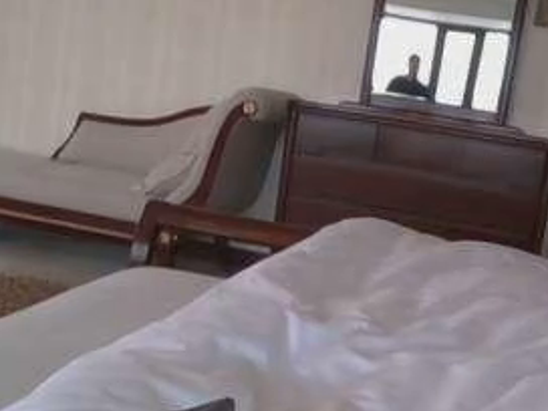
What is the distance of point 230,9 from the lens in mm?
3806

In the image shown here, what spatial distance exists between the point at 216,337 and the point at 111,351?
0.113 metres

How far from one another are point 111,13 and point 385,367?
3392 mm

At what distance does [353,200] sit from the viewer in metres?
3.278

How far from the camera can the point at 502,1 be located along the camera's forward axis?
344.9 cm

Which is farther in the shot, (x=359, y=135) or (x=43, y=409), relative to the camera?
(x=359, y=135)

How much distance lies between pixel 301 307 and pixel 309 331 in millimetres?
80

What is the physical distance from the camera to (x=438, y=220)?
318.8 cm

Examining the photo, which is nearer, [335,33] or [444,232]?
[444,232]

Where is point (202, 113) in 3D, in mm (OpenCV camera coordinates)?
(-326, -430, 3831)

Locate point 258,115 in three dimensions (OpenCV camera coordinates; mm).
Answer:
(-52, -346, 3122)

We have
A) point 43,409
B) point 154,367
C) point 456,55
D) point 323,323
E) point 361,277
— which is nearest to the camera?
point 43,409

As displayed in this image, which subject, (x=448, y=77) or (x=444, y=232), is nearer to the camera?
(x=444, y=232)

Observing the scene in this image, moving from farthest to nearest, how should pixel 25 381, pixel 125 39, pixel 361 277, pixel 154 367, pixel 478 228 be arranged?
1. pixel 125 39
2. pixel 478 228
3. pixel 361 277
4. pixel 25 381
5. pixel 154 367

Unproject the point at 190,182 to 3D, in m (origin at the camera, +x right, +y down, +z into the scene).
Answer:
(-0.324, -0.091, 3.232)

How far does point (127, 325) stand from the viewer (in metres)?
1.461

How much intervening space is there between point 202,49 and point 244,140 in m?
0.810

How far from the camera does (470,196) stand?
10.325 ft

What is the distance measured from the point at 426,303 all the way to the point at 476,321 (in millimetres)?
93

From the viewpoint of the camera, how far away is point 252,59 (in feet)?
12.470

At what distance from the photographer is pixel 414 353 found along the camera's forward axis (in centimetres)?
91.8

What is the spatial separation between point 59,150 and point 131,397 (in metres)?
3.521

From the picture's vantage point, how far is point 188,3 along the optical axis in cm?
385.5
